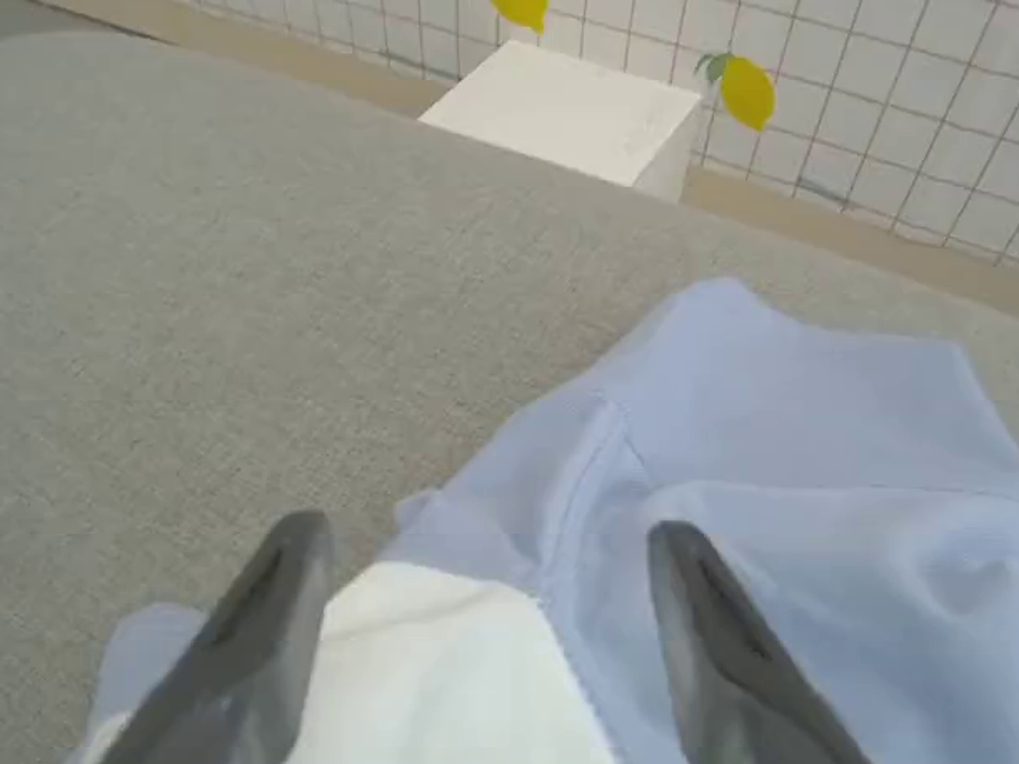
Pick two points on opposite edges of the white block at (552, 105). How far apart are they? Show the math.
Actual size ≈ 24.2 cm
Edge pixels: (464, 78), (692, 149)
Size in pixels = √((692 − 464)² + (149 − 78)²) = 239 px
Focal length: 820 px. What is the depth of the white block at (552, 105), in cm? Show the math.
Depth = focal length × actual size ÷ size in pixels = 820 × 24.2 ÷ 239 = 83.0 cm
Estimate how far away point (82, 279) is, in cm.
31.3
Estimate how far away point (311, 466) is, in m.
0.26
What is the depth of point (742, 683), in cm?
8.0
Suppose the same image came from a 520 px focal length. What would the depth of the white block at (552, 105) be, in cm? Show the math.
Depth = focal length × actual size ÷ size in pixels = 520 × 24.2 ÷ 239 = 52.7 cm
